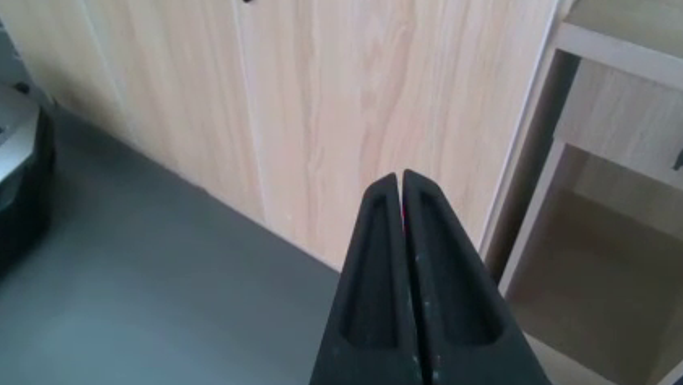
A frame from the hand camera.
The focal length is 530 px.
Work out how far pixel (49, 75) is from the camera's viewpoint.
about 4.2 feet
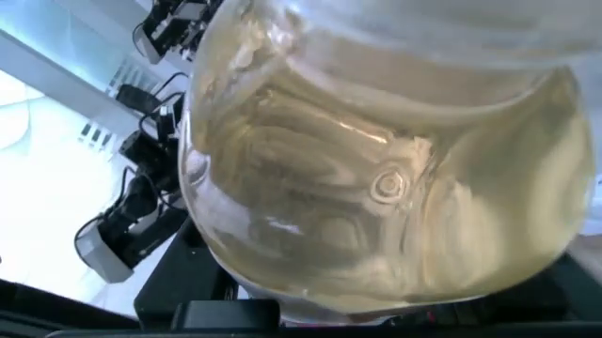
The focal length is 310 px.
Work out how far pixel (51, 129) is from the camera's viewpoint.
about 7.3 feet
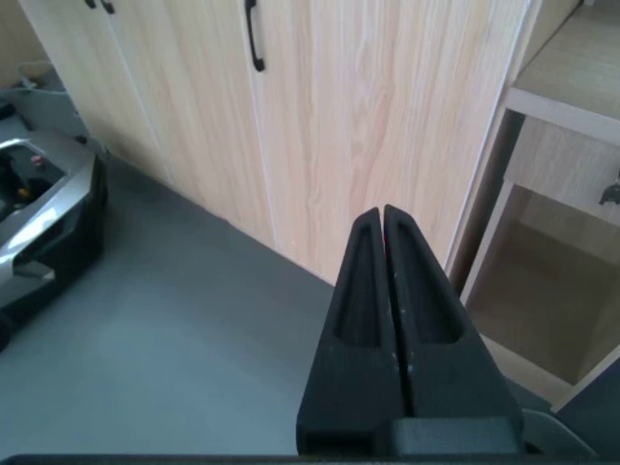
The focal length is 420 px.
Work out how far pixel (478, 305) is from the camera's viewpoint.
about 3.2 feet
